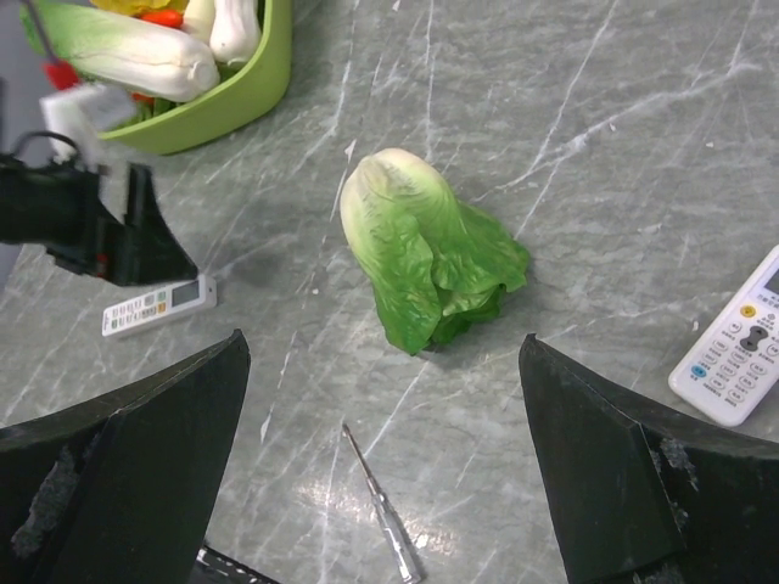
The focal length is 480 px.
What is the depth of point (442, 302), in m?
0.342
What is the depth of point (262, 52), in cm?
50.1
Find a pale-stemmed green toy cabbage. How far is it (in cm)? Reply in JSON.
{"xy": [440, 260], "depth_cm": 33.6}
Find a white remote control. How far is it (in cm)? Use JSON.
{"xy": [177, 301], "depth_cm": 51.8}
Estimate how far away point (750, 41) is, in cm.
39.9
